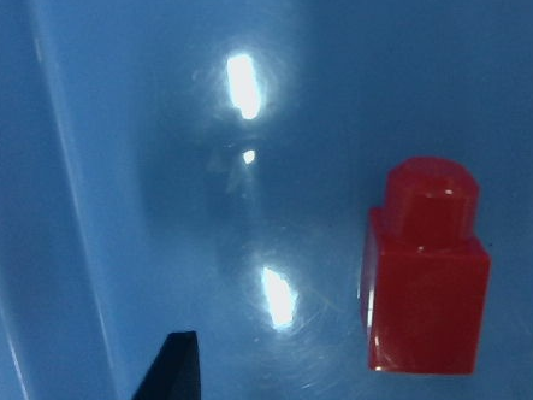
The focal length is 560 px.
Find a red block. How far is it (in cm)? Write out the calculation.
Location: (427, 263)
Endpoints: (416, 372), (436, 158)
Size in pixels = sqrt((436 - 416)^2 + (372 - 158)^2) = 215 px
Real size: about 6.9 cm
Depth = focal length * real size / size in pixels = 560 * 6.9 / 215 = 18.0 cm
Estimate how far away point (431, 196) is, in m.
0.169
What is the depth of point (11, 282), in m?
0.168
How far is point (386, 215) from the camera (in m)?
0.183
